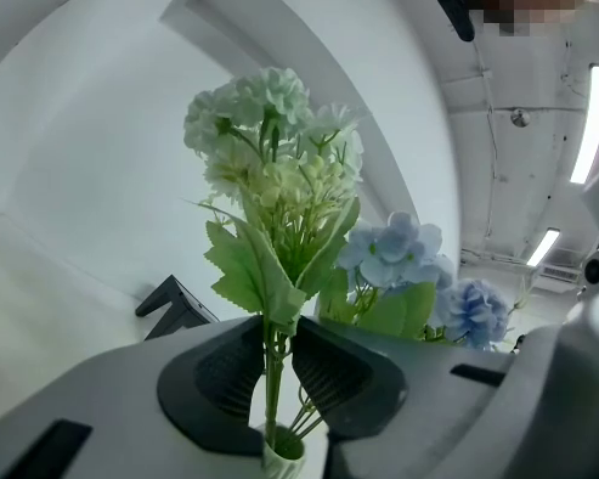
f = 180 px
Comparing the surface at x=256, y=152 and the surface at x=403, y=178, the smaller distance from the camera belongs to the surface at x=256, y=152.
Relative to the camera, the surface at x=160, y=325 sits at a depth of 23.0 centimeters.
Measured from the camera, the surface at x=237, y=136 is 8.5 centimeters away.
The surface at x=439, y=146 lies at roughly 98.9 centimeters from the camera.
The surface at x=367, y=165 is at a depth of 66.9 centimeters.
